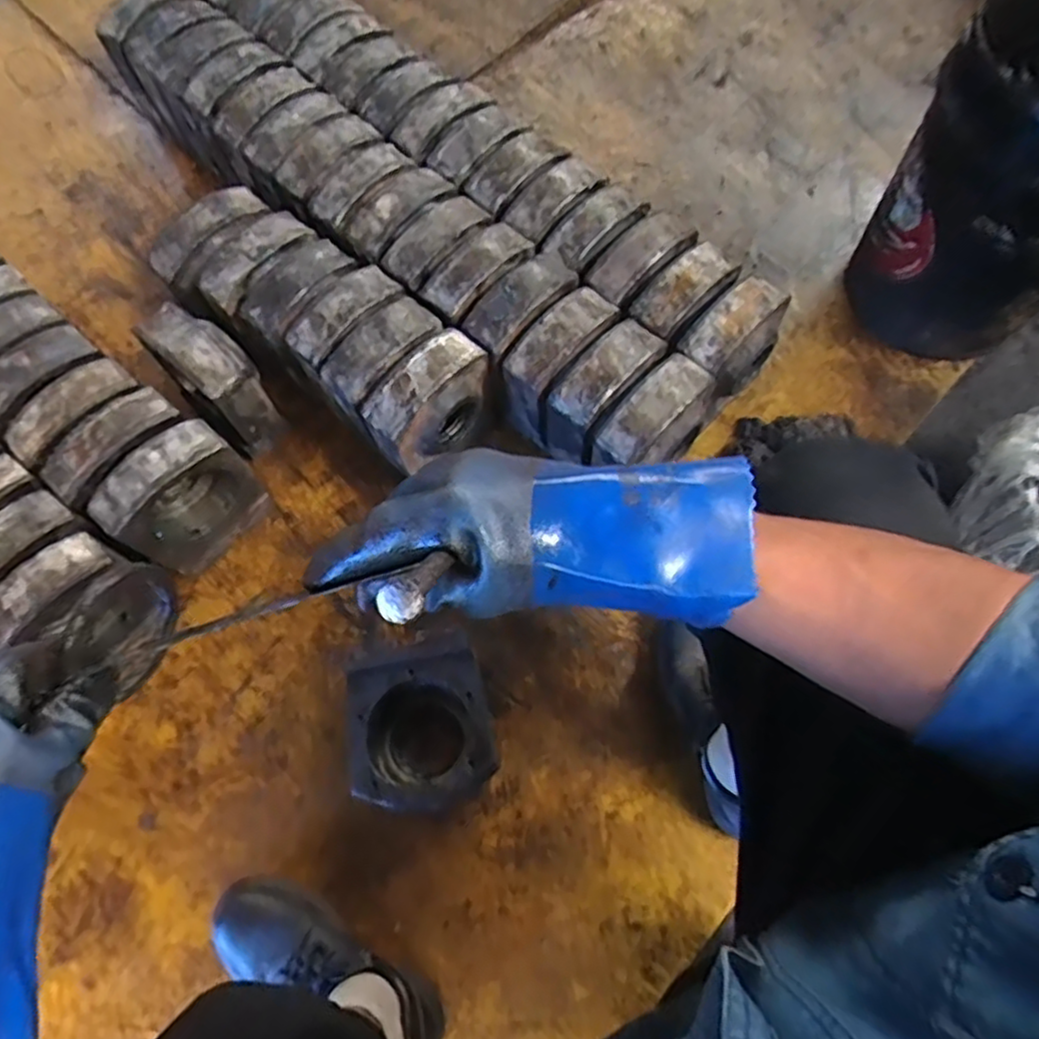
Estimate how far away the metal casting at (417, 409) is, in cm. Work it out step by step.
Opposite edges: (383, 454), (486, 352)
Physical span: about 18.7 cm
Span in the image = sqrt((486 - 383)^2 + (454 - 352)^2) = 145 px
Focal length: about 660 px
Depth = focal length * physical span / span in the image = 660 * 18.7 / 145 = 85.1 cm
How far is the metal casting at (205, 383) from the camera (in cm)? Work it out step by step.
Opposite edges: (159, 307), (274, 443)
Physical span: about 24.1 cm
Span in the image = sqrt((274 - 159)^2 + (443 - 307)^2) = 178 px
Depth = focal length * physical span / span in the image = 660 * 24.1 / 178 = 89.4 cm
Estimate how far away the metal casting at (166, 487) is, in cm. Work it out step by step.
Opposite edges: (221, 438), (117, 543)
Physical span: about 18.7 cm
Span in the image = sqrt((221 - 117)^2 + (543 - 438)^2) = 148 px
Depth = focal length * physical span / span in the image = 660 * 18.7 / 148 = 83.4 cm
